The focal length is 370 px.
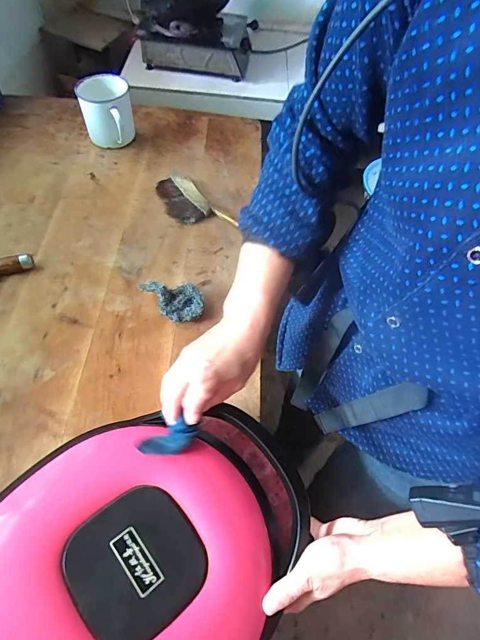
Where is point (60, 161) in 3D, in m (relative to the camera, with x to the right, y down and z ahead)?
(-0.477, -0.406, 0.966)

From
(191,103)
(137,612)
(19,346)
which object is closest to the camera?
(137,612)

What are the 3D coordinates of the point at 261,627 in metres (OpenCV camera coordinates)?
(0.021, 0.336, 0.374)

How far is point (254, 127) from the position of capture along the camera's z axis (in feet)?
3.85

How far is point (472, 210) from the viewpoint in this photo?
9.12 inches

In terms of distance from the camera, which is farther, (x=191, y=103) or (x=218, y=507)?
(x=191, y=103)

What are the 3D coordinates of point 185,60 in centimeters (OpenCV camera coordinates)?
(-22.1, -97.6, 147.0)

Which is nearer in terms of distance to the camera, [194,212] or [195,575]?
[195,575]

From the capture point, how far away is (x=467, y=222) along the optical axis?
0.24 meters

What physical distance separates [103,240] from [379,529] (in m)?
0.73

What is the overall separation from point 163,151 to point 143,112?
0.23 meters

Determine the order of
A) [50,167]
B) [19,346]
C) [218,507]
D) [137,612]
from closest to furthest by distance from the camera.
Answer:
[137,612], [218,507], [19,346], [50,167]

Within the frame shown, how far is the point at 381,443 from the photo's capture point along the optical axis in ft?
1.76

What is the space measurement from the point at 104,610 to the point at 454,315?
42.0 cm

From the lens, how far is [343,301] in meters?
0.49

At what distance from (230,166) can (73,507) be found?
2.990 feet

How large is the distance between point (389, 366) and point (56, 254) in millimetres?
696

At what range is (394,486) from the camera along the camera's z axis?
549 mm

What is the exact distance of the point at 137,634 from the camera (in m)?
0.34

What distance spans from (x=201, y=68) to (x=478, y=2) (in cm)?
149.8

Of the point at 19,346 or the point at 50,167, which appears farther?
the point at 50,167

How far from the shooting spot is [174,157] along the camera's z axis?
101.7cm

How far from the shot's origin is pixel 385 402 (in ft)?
1.45
